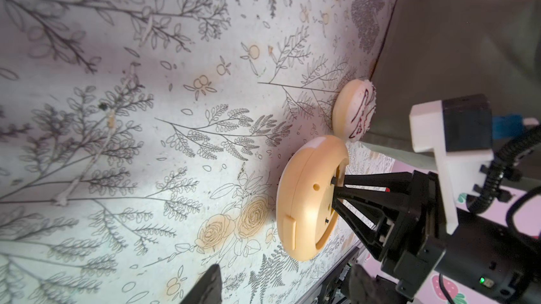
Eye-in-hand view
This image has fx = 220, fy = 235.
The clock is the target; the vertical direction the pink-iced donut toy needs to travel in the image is down.
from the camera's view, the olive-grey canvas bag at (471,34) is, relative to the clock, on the right.
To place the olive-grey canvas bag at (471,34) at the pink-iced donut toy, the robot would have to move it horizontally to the left in the image.
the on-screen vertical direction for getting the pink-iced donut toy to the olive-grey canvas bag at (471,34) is up
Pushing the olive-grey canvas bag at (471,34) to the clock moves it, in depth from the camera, closer
